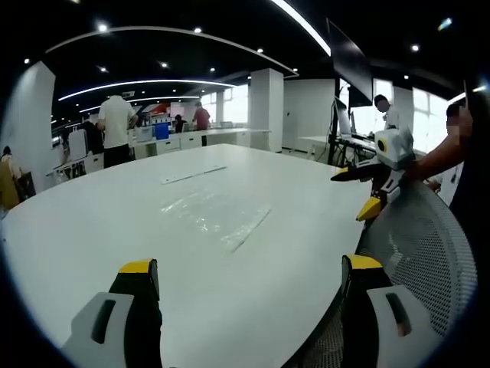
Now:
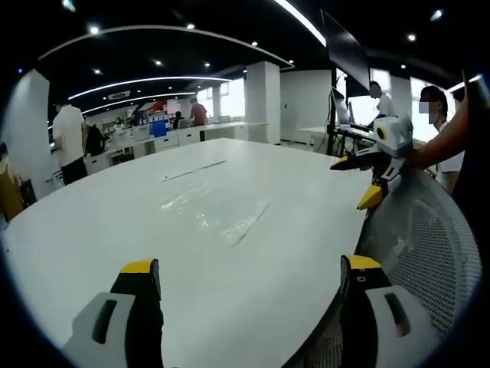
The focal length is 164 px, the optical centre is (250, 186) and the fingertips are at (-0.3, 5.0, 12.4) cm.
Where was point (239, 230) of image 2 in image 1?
[238, 236]
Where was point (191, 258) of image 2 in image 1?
[190, 261]
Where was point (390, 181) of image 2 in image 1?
[389, 193]
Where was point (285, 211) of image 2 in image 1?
[284, 219]
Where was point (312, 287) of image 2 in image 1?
[309, 292]
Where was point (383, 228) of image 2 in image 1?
[381, 239]
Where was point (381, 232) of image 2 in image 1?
[379, 242]
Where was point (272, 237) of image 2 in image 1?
[271, 244]
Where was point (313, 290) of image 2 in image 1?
[310, 296]
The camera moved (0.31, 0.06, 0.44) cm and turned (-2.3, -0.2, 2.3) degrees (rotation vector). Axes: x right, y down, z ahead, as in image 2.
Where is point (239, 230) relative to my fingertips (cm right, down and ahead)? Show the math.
Same point in image 1: (238, 236)
Lens distortion: small
Without the rotation = (238, 236) rotated by (2.3, 0.2, -2.3) degrees = (241, 229)
Disparity in x = 241 - 239 = 2 px, too small to triangulate
Estimated depth ~ 30.2 cm
Right of the camera ~ -2.1 cm
Down from the camera ~ 8.3 cm
From the fingertips = (right, down, depth) - fingertips = (-2.1, 8.3, 30.2) - (-0.3, 5.0, 12.4) = (-1.8, 3.3, 17.8) cm
Between the fingers? no
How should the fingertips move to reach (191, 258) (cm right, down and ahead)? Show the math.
Same point in image 1: (190, 261)
Lens distortion: too large to triangulate
Estimated depth ~ 23.3 cm
Right of the camera ~ -9.5 cm
Down from the camera ~ 11.7 cm
From the fingertips = (right, down, depth) - fingertips = (-9.5, 11.7, 23.3) - (-0.3, 5.0, 12.4) = (-9.2, 6.7, 10.9) cm
Between the fingers? no
